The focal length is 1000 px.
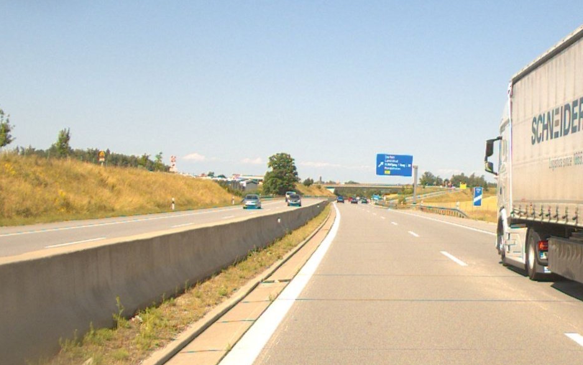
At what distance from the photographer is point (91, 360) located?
8989mm

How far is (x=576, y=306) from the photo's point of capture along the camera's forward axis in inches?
559

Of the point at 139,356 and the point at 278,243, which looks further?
the point at 278,243

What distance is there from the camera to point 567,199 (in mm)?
15823

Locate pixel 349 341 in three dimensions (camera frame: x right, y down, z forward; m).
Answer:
(0.62, 1.63, 10.73)

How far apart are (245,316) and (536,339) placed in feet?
13.8

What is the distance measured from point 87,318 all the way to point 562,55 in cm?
948

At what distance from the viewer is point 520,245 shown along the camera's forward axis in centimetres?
2044

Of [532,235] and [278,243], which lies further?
[278,243]

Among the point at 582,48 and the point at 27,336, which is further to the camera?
the point at 582,48

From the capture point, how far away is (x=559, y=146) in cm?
1654

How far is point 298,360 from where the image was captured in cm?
953

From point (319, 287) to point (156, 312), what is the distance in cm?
505

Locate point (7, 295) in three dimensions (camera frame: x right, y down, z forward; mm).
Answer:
(-2307, 881, 8488)

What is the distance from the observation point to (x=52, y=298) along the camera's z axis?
9635 mm

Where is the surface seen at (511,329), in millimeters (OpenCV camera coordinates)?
(2568, 1650, 11567)

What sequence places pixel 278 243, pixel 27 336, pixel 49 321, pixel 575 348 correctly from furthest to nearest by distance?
pixel 278 243 > pixel 575 348 > pixel 49 321 > pixel 27 336

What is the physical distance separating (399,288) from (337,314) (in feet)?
13.5

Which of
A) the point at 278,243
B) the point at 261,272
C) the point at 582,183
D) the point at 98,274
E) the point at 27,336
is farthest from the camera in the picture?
the point at 278,243

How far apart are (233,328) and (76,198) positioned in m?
59.3

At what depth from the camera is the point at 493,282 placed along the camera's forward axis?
18104mm

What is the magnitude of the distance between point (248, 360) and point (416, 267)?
1275 cm

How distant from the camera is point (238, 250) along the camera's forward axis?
74.6ft
